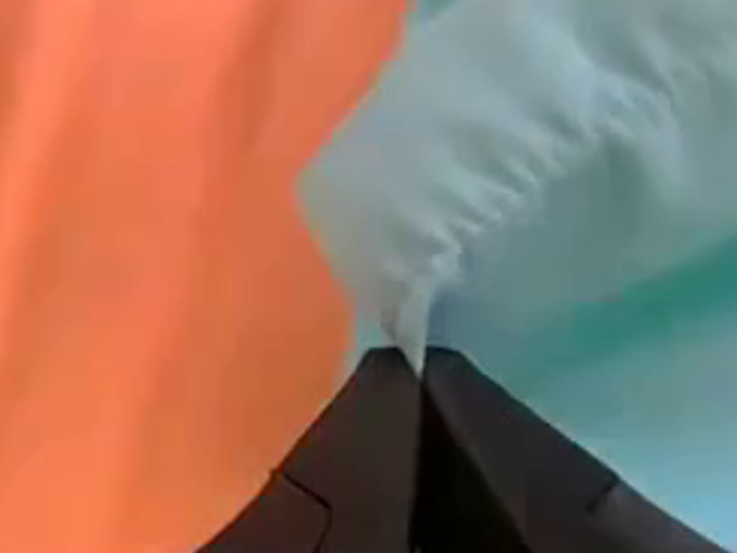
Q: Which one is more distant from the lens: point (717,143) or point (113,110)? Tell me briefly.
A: Between point (717,143) and point (113,110), the one lying at greater depth is point (113,110).
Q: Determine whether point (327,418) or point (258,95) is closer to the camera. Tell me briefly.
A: Of point (327,418) and point (258,95), the lower depth value goes to point (327,418).
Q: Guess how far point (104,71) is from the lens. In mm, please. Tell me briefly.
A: The distance between the lens and point (104,71) is 174 millimeters.
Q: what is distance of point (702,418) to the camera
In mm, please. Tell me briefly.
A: The estimated depth of point (702,418) from the camera is 152 millimeters.
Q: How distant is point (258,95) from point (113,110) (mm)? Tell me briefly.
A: The segment joining point (113,110) and point (258,95) has a length of 27 millimeters.
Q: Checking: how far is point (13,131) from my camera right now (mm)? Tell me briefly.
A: The range from the camera to point (13,131) is 176 millimeters.
